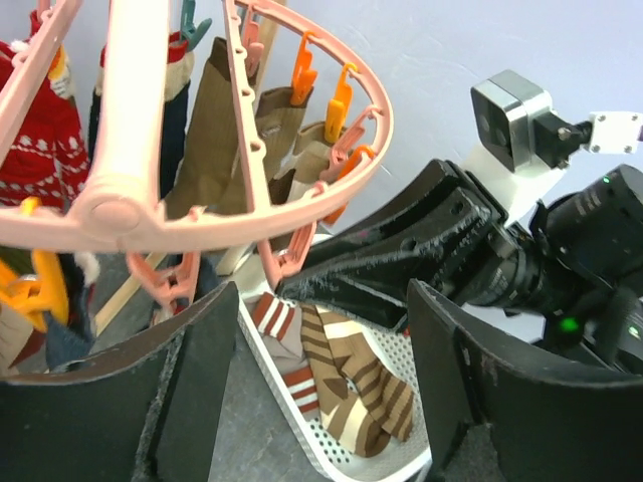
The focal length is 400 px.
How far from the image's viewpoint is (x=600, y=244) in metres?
0.23

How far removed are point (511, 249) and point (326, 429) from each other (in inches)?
16.72

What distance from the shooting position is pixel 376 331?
0.66 m

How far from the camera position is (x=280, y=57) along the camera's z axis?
727 mm

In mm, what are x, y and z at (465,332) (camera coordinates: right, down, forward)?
(33, 21, 93)

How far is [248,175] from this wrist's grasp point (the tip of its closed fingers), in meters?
0.09

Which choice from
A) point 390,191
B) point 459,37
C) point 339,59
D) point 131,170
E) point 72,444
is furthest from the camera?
point 390,191

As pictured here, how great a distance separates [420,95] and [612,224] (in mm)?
453

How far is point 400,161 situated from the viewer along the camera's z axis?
688 mm

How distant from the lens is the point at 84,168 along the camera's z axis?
1.502 ft

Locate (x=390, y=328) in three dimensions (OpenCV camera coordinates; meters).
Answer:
(0.041, 0.056, 0.254)

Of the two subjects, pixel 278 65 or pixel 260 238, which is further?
pixel 278 65

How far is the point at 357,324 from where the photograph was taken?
0.67 metres

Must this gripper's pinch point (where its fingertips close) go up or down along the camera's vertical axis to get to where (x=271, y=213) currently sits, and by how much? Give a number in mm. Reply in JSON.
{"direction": "up", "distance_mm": 32}

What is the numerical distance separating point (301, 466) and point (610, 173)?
18.75 inches

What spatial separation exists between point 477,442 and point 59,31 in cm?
32.3

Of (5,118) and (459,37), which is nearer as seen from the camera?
(5,118)

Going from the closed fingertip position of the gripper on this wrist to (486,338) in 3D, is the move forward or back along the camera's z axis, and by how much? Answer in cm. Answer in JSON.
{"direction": "back", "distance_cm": 5.9}

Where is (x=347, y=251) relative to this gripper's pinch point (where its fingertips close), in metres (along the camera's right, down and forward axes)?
(0.014, -0.013, 0.093)

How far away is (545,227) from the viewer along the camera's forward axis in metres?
0.26

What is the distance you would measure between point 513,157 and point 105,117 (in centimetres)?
19.8

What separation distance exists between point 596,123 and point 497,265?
0.09 metres

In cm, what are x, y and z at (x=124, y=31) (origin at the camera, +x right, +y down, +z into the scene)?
(-10.3, -10.7, 19.7)

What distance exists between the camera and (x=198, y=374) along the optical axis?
0.332 ft

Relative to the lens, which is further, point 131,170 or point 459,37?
point 459,37

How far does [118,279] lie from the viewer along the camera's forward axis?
1.857 feet

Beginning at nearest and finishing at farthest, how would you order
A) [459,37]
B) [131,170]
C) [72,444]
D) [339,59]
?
1. [72,444]
2. [131,170]
3. [339,59]
4. [459,37]
